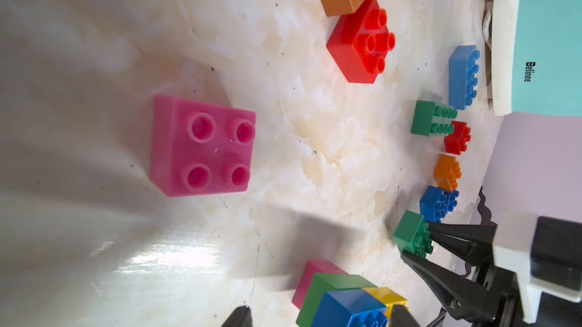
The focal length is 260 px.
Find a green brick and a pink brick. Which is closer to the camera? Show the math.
Green brick: at (412, 236), depth ≈ 25.2 cm
Pink brick: at (203, 136), depth ≈ 8.5 cm
Comparison: 8.5 < 25.2
Closer to the camera: pink brick
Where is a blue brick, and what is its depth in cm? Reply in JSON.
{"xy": [349, 321], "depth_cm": 12.3}
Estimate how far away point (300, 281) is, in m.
0.182
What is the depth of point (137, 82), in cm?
8.6
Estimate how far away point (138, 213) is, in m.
0.096
